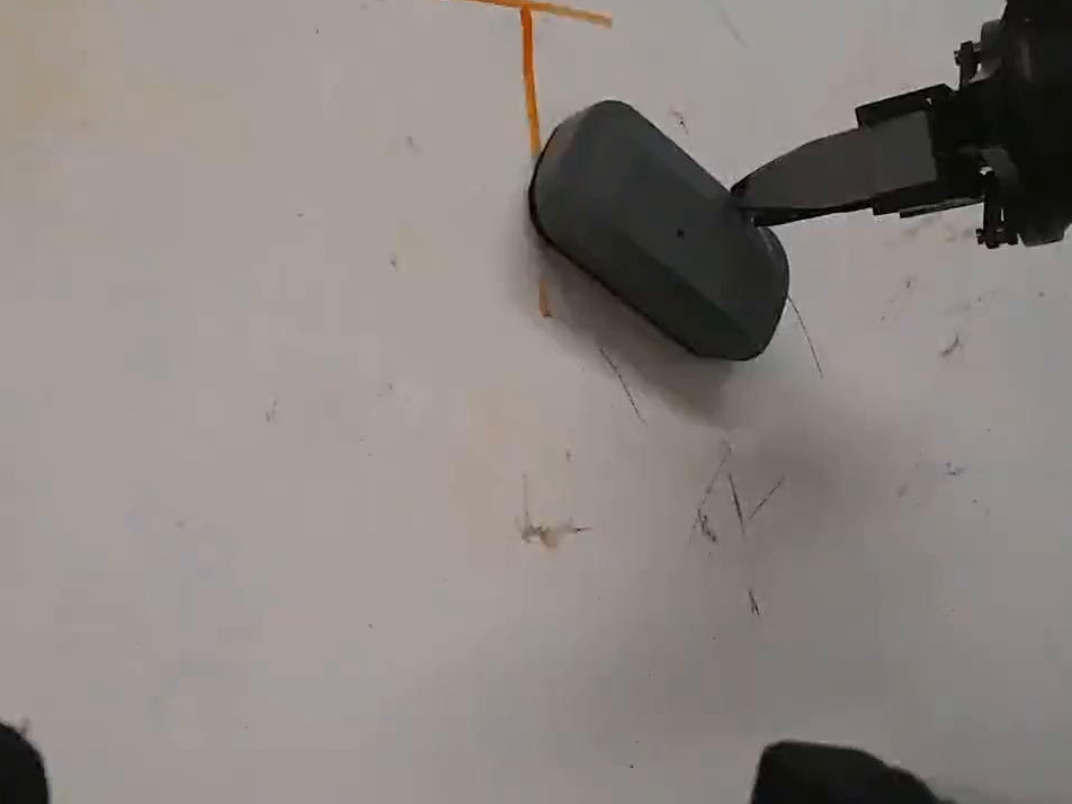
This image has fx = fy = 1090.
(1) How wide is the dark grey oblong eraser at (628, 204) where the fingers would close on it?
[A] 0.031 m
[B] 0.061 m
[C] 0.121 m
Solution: B
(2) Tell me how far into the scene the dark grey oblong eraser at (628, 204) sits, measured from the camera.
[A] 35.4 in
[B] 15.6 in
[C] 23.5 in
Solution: B
